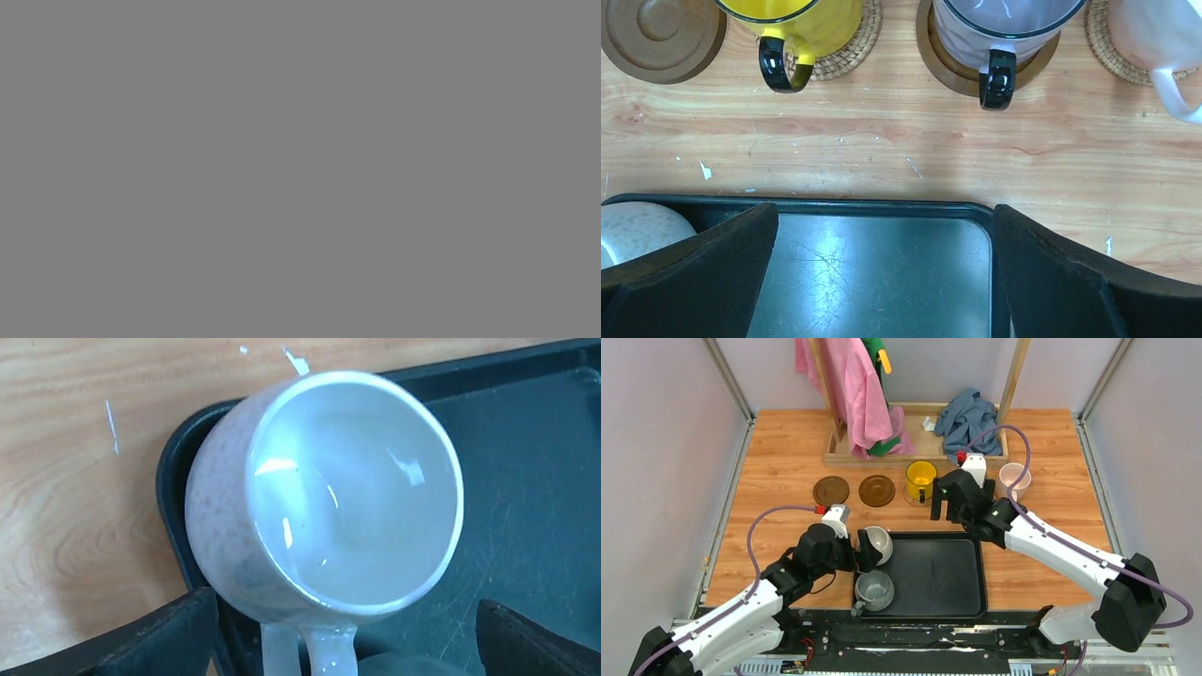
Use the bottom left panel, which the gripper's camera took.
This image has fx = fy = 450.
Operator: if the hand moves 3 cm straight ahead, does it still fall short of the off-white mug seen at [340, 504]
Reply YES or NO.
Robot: YES
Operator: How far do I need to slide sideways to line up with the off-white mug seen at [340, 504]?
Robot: 0.4 cm left
